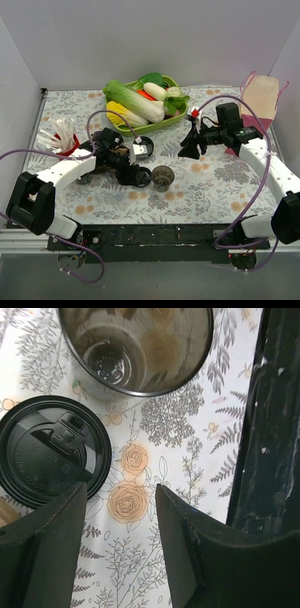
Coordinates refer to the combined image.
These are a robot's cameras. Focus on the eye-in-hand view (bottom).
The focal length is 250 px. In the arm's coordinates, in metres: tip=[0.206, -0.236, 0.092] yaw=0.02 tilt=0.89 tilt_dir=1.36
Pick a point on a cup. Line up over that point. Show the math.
Cup: at (134, 345)
Going straight down, the gripper lands at: (104, 481)
Error right in the image ≈ 0.033 m
Error up in the image ≈ 0.123 m
Image right, in the arm's axes = (cos(yaw), sin(yaw)) = (cos(0.02), sin(0.02)) = (1.000, 0.020)
Image up, in the arm's axes = (-sin(yaw), cos(yaw)) = (-0.020, 1.000)
Move = error right × image right + error up × image up = 0.033 × (1.000, 0.020) + 0.123 × (-0.020, 1.000) = (0.031, 0.124) m
Target = tip + move = (0.206, -0.236) + (0.031, 0.124) = (0.237, -0.112) m
Length of the move = √(0.031² + 0.124²) = 0.128 m
Lined up to begin with (within 0.02 m)? 0.128 ≥ 0.02, so no
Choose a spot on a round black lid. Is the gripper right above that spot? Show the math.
Round black lid: at (50, 459)
Going straight down, the gripper lands at: (104, 481)
Error right in the image ≈ -0.042 m
Error up in the image ≈ 0.018 m
Image right, in the arm's axes = (cos(yaw), sin(yaw)) = (cos(0.02), sin(0.02)) = (1.000, 0.020)
Image up, in the arm's axes = (-sin(yaw), cos(yaw)) = (-0.020, 1.000)
Move = error right × image right + error up × image up = -0.042 × (1.000, 0.020) + 0.018 × (-0.020, 1.000) = (-0.042, 0.017) m
Target = tip + move = (0.206, -0.236) + (-0.042, 0.017) = (0.164, -0.219) m
Length of the move = √((-0.042)² + 0.017²) = 0.045 m
Lined up (within 0.02 m)? 0.045 ≥ 0.02, so no
